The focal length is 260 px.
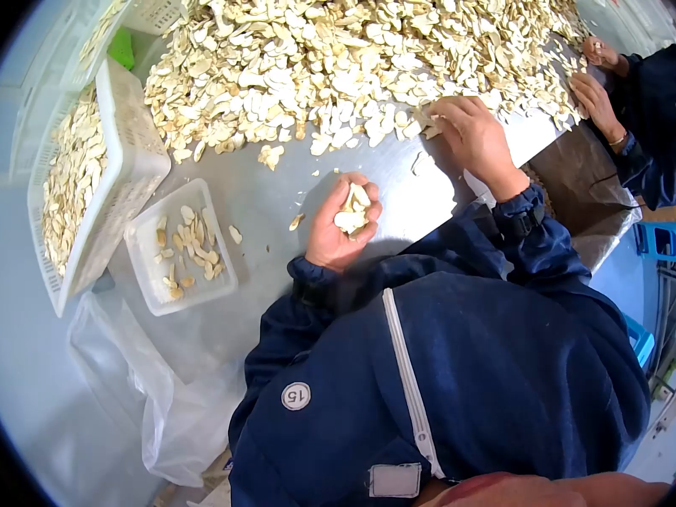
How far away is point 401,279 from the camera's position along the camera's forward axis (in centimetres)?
36.2

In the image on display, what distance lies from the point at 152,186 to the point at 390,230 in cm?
44.5

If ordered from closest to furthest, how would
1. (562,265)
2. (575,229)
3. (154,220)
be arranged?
(562,265) < (154,220) < (575,229)

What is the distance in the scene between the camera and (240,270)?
0.43 metres

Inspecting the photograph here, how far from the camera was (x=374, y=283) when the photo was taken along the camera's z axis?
36.8 centimetres

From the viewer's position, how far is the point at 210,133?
0.38m

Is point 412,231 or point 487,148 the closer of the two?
point 487,148

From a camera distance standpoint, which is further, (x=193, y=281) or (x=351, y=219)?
(x=193, y=281)

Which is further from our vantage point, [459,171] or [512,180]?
[459,171]

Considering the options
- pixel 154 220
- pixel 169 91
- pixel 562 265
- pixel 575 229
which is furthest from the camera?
pixel 575 229

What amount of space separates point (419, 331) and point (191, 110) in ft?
1.57

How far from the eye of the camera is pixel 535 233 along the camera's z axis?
26.9 cm

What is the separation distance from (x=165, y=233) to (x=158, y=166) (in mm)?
129

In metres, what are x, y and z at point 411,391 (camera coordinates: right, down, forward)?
(0.055, 0.107, 0.174)

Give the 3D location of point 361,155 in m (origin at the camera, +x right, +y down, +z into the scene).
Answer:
(0.035, -0.149, 0.374)

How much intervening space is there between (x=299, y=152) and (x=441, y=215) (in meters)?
0.24

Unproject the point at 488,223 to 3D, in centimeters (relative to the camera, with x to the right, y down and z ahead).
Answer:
(21.0, -4.1, 32.0)

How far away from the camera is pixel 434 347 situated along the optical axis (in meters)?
0.19

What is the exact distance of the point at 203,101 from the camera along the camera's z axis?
32.8cm

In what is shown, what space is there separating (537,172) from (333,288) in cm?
91.5

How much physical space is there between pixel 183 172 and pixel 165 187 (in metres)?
0.05

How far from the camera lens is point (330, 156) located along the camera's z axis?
378mm

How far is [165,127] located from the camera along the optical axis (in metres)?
0.37
